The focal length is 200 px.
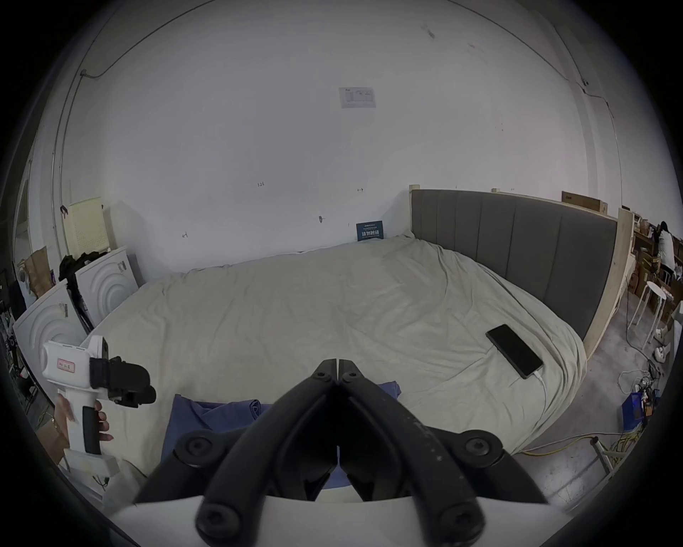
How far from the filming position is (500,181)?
1.256m

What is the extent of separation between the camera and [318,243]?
1.277 meters

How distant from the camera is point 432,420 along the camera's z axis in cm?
25.1

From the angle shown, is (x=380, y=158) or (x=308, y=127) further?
(x=380, y=158)

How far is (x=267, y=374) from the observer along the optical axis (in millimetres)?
381

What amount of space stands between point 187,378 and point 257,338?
0.711 ft

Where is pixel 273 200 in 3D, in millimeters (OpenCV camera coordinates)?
(-421, -450, 1141)

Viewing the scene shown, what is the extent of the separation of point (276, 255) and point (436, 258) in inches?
36.91

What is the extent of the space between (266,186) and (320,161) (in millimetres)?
362

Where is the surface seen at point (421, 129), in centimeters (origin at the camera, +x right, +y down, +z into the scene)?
(53.8, -97.7, 106.9)

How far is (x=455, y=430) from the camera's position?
0.731 ft

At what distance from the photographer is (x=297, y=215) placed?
1197mm

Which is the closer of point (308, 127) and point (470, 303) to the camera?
point (470, 303)

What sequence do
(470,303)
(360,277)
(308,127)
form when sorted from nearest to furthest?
(470,303) → (360,277) → (308,127)

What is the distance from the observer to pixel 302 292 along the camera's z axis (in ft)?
2.278

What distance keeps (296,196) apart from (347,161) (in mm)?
382

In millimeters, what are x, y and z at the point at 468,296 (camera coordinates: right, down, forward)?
(370, 66, 514)

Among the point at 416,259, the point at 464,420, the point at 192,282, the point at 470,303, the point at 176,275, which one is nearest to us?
the point at 464,420

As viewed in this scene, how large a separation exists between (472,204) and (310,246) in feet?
3.139

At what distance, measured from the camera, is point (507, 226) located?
464 mm

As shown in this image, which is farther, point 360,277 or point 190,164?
point 190,164

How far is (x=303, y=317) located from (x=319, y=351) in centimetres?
14.9

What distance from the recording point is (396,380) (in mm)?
339
